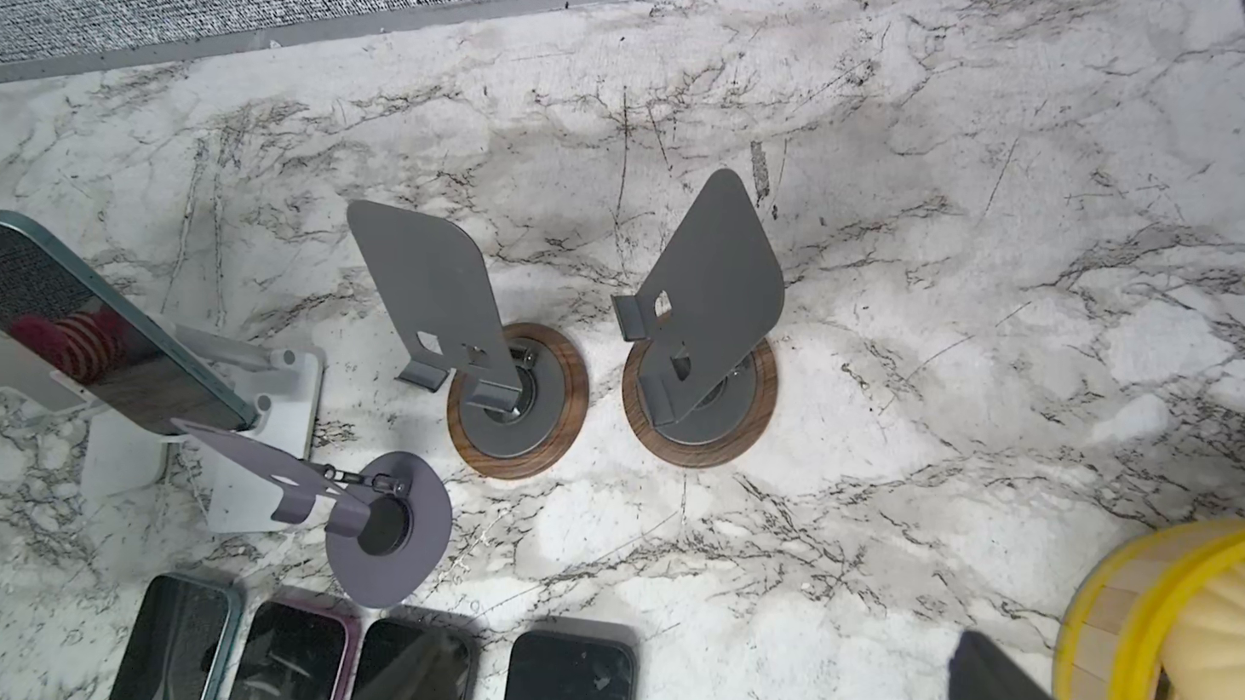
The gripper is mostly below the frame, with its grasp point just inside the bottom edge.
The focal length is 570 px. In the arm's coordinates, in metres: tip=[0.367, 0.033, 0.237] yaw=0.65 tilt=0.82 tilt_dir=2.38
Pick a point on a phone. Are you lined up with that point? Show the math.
Phone: at (570, 678)
Going straight down, the gripper lands at: (776, 604)
Gap right in the picture ≈ -0.111 m
Gap up in the picture ≈ -0.036 m
Picture right, in the arm's axes = (cos(yaw), sin(yaw)) = (cos(0.65), sin(0.65)) = (0.796, 0.605)
Picture up, in the arm's axes = (-sin(yaw), cos(yaw)) = (-0.605, 0.796)
Move = gap right × picture right + gap up × picture up = -0.111 × (0.796, 0.605) + (-0.036) × (-0.605, 0.796) = (-0.067, -0.096) m
Target = tip + move = (0.367, 0.033) + (-0.067, -0.096) = (0.300, -0.063) m
Distance to move = √((-0.067)² + (-0.096)²) = 0.117 m
Lined up (within 0.02 m)? 0.117 ≥ 0.02, so no
